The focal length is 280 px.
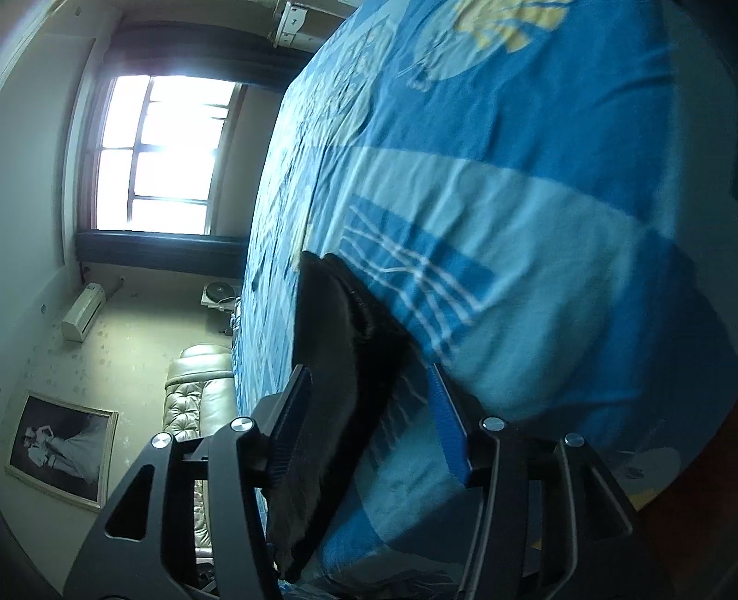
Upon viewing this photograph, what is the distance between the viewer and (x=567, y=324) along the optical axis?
0.07 meters

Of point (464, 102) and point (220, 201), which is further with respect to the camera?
point (220, 201)

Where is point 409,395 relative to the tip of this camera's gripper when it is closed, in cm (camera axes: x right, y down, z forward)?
(2.1, 1.6, 1.6)

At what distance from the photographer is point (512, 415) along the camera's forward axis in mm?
90

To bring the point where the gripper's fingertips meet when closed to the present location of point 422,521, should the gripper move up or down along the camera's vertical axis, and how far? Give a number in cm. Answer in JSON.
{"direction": "down", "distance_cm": 8.4}

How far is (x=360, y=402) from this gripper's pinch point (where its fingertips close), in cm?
4.6

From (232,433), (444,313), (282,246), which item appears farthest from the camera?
(282,246)

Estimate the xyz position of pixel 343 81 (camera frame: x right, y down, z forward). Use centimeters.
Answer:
(-3.3, -29.0, 29.7)

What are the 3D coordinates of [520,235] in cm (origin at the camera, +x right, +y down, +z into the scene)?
(5.6, -2.3, 9.2)

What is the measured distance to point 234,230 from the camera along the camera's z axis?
292.6cm

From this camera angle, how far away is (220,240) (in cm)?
278.6

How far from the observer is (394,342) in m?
0.15

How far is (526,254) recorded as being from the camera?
0.296 ft

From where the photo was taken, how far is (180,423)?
1.40m

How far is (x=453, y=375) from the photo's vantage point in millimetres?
119

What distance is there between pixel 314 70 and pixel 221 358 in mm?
1961

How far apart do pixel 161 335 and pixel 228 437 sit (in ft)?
9.73

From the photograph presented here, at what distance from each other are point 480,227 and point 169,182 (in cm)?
351.1

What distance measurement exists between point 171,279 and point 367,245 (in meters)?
3.43

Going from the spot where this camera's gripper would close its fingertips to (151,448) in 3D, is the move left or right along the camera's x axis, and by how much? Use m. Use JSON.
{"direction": "left", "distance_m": 0.065}

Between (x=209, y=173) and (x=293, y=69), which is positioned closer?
(x=293, y=69)

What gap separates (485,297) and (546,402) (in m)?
0.05

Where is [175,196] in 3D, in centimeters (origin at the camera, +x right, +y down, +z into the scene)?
(-220.8, -115.3, 253.0)

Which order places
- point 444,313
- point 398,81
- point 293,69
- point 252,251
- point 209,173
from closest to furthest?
point 444,313 → point 398,81 → point 252,251 → point 293,69 → point 209,173

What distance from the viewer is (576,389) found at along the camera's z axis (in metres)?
0.07

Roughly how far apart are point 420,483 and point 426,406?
1.76 inches

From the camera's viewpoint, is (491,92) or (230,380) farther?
(230,380)
